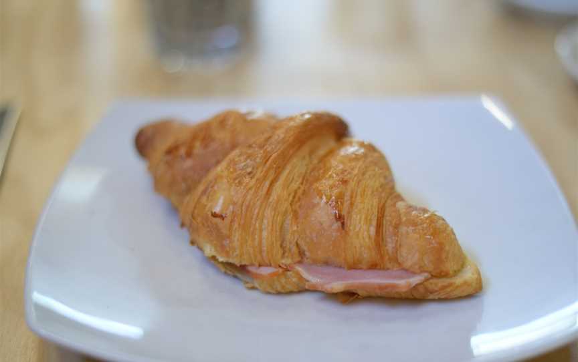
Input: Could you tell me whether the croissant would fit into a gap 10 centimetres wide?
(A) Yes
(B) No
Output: (A)
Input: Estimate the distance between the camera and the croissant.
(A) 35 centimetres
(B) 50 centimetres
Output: (A)
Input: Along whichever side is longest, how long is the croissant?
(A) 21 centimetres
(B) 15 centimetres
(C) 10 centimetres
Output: (B)
